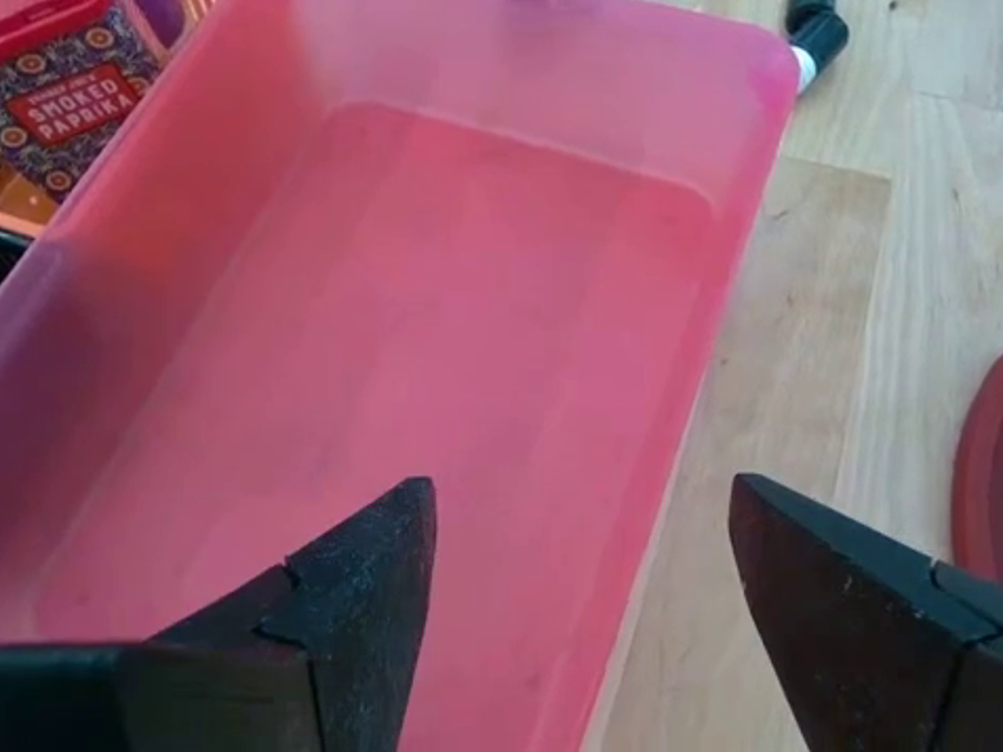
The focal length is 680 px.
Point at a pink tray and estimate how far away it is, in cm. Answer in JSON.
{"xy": [386, 354], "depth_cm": 24.3}
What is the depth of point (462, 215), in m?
0.263
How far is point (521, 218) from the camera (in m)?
0.260
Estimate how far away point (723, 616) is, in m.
0.203
